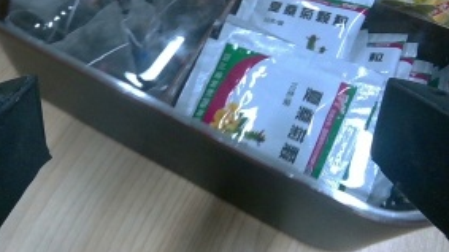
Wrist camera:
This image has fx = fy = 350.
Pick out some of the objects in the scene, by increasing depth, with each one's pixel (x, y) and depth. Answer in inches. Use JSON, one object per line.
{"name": "white paper packet", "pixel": [292, 106], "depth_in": 6.1}
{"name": "white paper packet", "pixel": [383, 53], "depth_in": 7.4}
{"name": "white paper packet", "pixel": [421, 73], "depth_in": 7.5}
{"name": "white paper packet", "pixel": [410, 49], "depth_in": 7.6}

